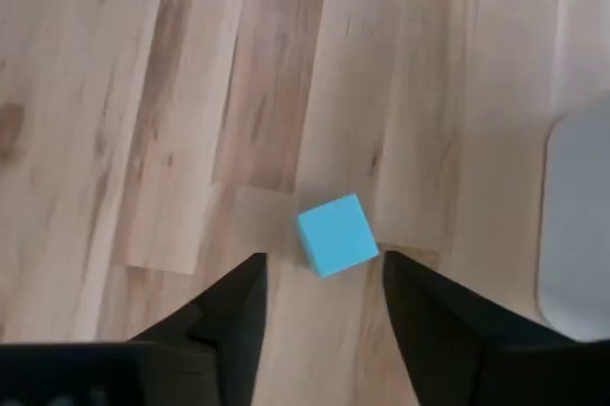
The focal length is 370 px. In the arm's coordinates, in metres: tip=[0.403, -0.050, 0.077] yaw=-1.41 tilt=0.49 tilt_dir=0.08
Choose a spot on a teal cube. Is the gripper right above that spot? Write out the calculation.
Teal cube: pixel (338, 235)
Where the gripper would land: (313, 261)
Offset right in the image: about 0.011 m
Offset up in the image: about 0.012 m
Image right, in the arm's axes = (cos(yaw), sin(yaw)) = (cos(-1.41), sin(-1.41)) = (0.160, -0.987)
Image up, in the arm's axes = (-sin(yaw), cos(yaw)) = (0.987, 0.160)
Move = offset right * image right + offset up * image up = 0.011 * (0.160, -0.987) + 0.012 * (0.987, 0.160) = (0.014, -0.009) m
Target = tip + move = (0.403, -0.050) + (0.014, -0.009) = (0.417, -0.059) m
Length of the move = sqrt(0.014^2 + (-0.009)^2) = 0.017 m
Lined up (within 0.02 m)? 0.017 < 0.02, so yes
